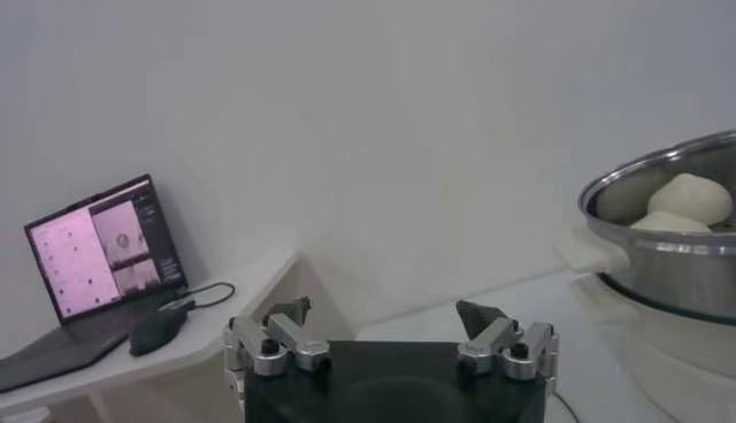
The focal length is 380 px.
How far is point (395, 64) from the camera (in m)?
0.668
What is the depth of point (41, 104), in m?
0.780
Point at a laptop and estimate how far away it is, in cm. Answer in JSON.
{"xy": [104, 248], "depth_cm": 79.3}
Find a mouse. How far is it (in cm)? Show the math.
Location: (156, 329)
Endpoints: (130, 347), (189, 310)
Span in pixels = √((189 − 130)² + (347 − 310)²) = 70 px
True span ≈ 9.7 cm
Distance = focal length × true span / span in pixels = 380 × 9.7 / 70 = 52.7 cm
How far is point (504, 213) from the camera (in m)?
0.705
